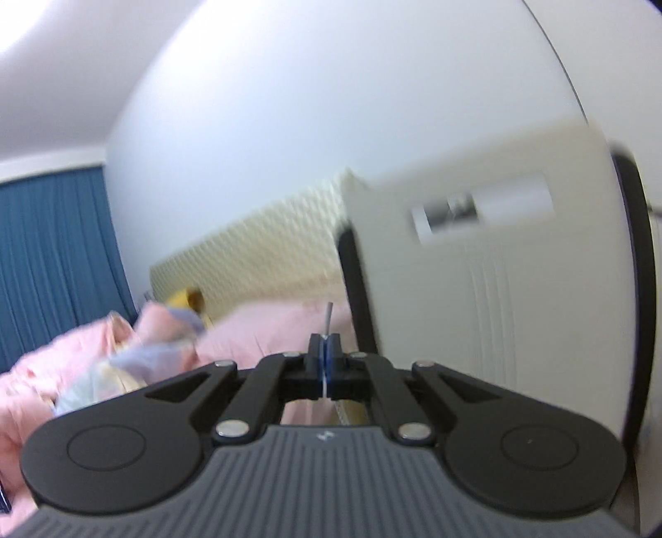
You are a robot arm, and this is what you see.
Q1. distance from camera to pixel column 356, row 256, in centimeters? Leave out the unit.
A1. 34.9

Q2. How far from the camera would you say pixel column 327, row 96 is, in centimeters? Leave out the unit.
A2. 107.5

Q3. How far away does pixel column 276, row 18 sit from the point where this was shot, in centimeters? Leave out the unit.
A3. 108.5

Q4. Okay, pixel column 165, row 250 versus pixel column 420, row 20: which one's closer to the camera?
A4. pixel column 420, row 20

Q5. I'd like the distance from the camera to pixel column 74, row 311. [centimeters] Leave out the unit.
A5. 226.6

